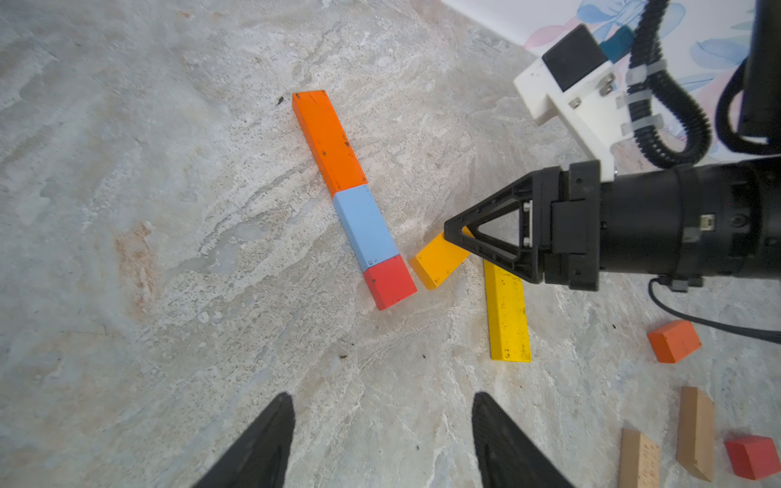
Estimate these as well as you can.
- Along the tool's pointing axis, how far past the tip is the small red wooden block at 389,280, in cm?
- About 10.7 centimeters along the axis.
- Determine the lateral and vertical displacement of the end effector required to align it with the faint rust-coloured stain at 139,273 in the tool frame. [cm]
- Correction is 14.7 centimeters left and 0.1 centimeters up.
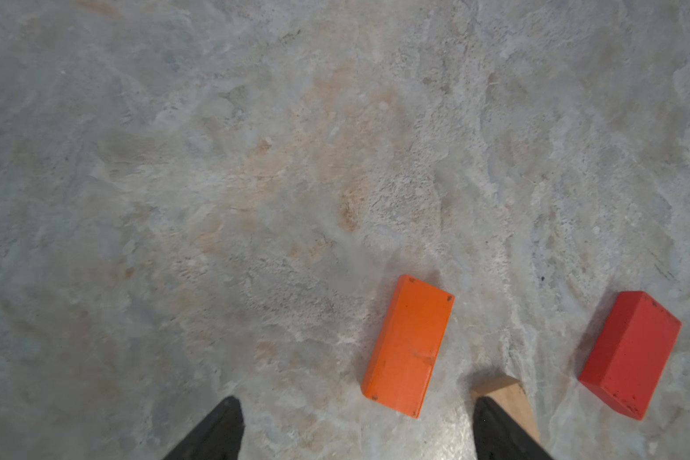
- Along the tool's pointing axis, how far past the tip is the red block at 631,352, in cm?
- About 5.8 centimeters along the axis.
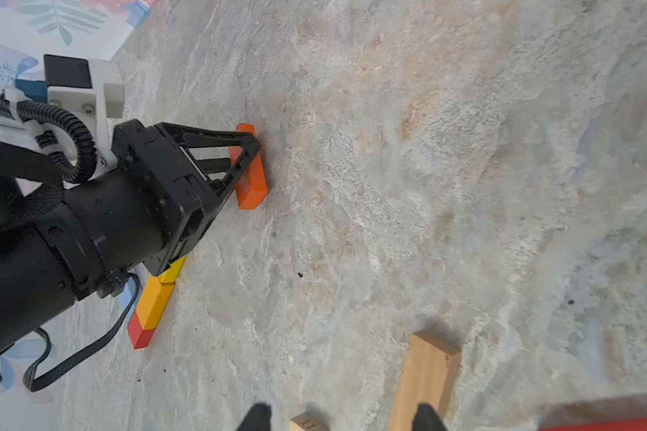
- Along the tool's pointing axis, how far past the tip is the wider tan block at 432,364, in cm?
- About 8.3 centimeters along the axis.
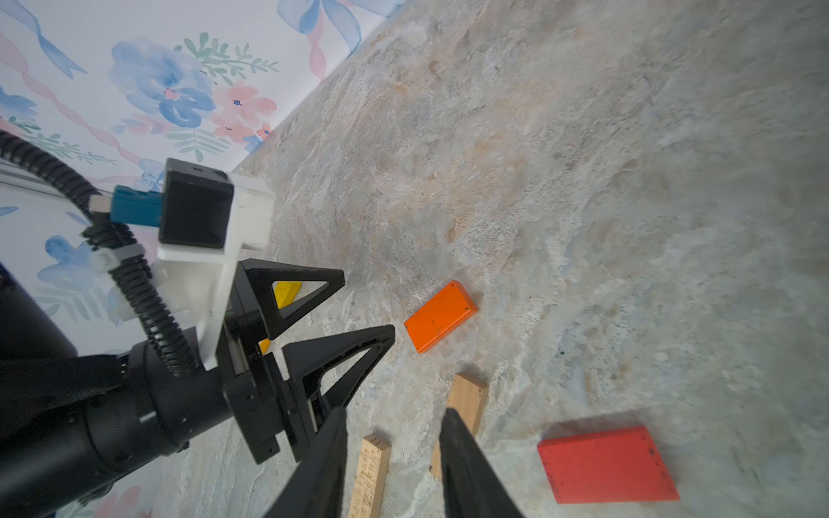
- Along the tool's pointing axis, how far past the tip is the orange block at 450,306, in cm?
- About 13.7 centimeters along the axis.
